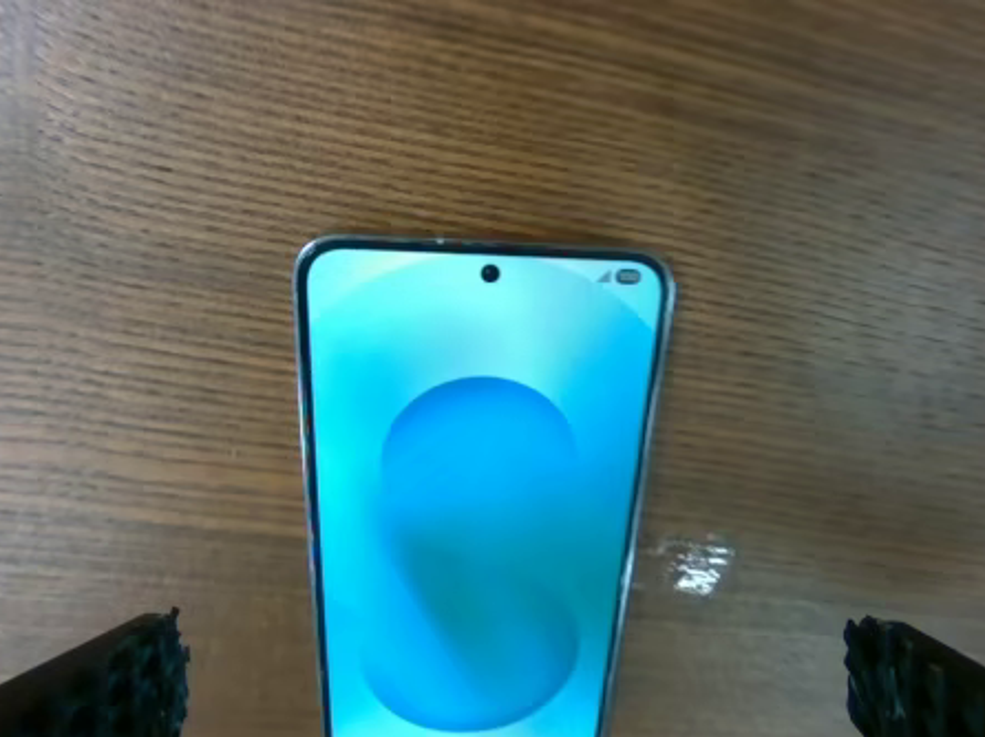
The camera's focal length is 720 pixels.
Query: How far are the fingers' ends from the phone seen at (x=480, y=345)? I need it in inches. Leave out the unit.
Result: 2.5
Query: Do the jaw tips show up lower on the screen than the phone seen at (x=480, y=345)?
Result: yes
